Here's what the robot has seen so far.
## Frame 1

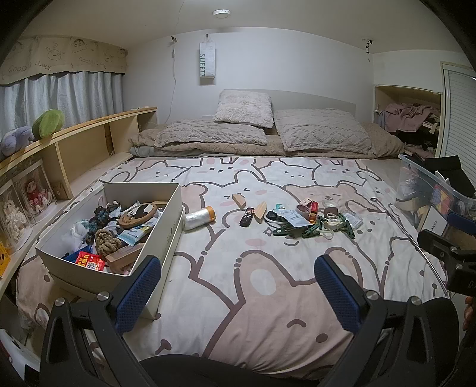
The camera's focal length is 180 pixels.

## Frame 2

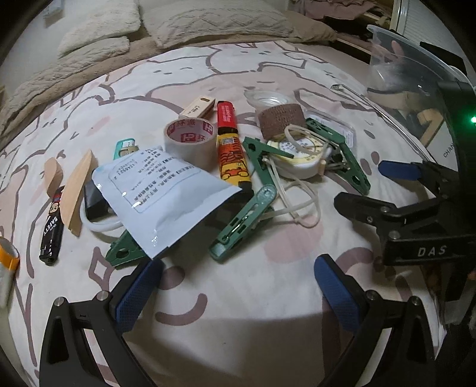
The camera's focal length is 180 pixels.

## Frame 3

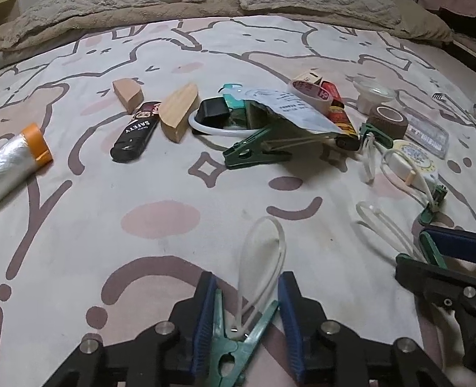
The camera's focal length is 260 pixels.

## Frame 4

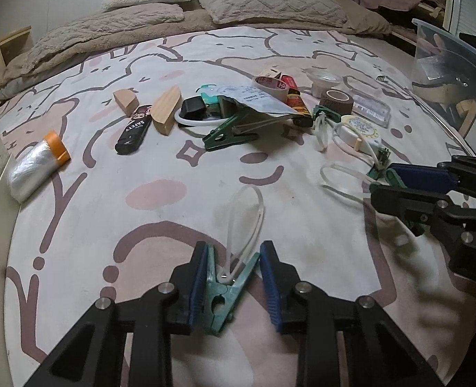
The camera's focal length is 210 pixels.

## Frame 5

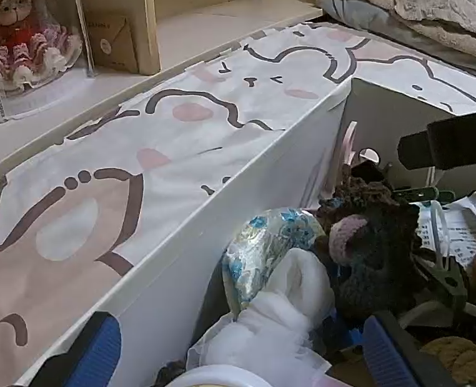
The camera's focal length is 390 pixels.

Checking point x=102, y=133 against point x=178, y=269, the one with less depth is point x=178, y=269.
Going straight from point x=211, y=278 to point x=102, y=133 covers 26.2 cm.
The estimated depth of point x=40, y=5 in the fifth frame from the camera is 42.2 cm.
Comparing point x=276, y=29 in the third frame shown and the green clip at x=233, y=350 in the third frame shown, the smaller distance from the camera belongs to the green clip at x=233, y=350 in the third frame shown.
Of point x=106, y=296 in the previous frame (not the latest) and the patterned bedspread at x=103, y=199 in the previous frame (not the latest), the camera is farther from the patterned bedspread at x=103, y=199 in the previous frame (not the latest).
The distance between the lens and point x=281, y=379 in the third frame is 8.8 cm.
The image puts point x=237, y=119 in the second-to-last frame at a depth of 18.3 cm.
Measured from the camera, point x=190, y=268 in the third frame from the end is 12.7 cm away.
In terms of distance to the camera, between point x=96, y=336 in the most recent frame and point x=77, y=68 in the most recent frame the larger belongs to point x=77, y=68 in the most recent frame.
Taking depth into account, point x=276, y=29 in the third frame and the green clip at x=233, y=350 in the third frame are 62.8 cm apart.
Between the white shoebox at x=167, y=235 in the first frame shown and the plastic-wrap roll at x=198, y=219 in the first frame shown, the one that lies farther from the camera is the plastic-wrap roll.
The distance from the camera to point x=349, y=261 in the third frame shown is 12.9 cm.
